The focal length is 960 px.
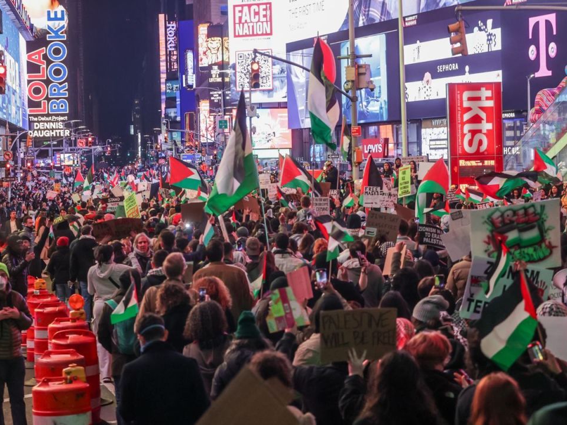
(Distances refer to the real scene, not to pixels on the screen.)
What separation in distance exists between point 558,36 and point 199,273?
4627 cm

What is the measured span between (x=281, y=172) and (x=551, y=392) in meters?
16.1

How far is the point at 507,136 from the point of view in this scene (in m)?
55.6

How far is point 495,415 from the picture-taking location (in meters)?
4.15

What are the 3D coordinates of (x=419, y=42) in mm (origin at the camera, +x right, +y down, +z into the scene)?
(8548, -10667, 60332)

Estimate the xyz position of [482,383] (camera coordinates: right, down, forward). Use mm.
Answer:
(887, 763, 4275)

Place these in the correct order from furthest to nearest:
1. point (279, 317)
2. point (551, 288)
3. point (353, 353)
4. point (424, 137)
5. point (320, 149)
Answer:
point (320, 149)
point (424, 137)
point (551, 288)
point (279, 317)
point (353, 353)

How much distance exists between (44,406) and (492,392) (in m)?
5.24

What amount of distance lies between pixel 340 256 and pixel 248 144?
190 cm

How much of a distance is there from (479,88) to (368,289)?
1551cm

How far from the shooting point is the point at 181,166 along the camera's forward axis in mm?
18910

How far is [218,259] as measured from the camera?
31.0 ft

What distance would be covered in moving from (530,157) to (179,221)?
75.9ft

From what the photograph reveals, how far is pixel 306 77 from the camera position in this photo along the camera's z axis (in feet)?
249

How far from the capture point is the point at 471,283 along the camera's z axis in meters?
6.69

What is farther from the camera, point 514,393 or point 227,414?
point 514,393

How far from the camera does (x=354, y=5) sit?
231ft

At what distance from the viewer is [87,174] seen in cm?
3511

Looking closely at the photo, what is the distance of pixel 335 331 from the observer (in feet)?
18.2

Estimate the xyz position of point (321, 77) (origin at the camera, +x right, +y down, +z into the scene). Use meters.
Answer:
(0.81, -2.89, 20.54)

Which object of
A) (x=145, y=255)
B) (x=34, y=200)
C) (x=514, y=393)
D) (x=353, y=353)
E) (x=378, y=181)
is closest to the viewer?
(x=514, y=393)

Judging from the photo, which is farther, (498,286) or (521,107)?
(521,107)
